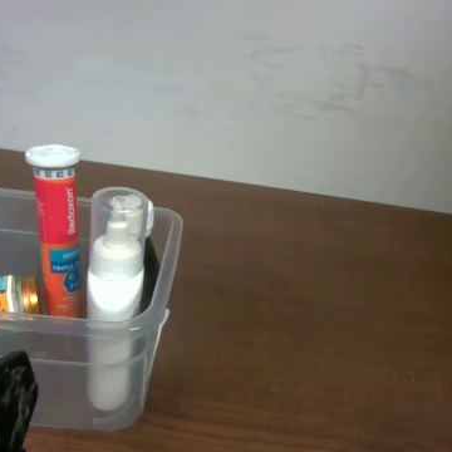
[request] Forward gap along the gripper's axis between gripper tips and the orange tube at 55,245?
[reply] Still 18.5 cm.
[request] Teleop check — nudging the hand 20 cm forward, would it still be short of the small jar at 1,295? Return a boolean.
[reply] false
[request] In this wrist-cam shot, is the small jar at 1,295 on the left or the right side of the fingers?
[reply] Easy: left.
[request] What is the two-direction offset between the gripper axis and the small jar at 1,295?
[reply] Move 16.2 cm left and 9.3 cm down.
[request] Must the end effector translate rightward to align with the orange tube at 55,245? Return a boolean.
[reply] false
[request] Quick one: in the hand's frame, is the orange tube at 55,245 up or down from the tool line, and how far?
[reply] Go 6.3 cm down.
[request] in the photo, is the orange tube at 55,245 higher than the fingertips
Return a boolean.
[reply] True.
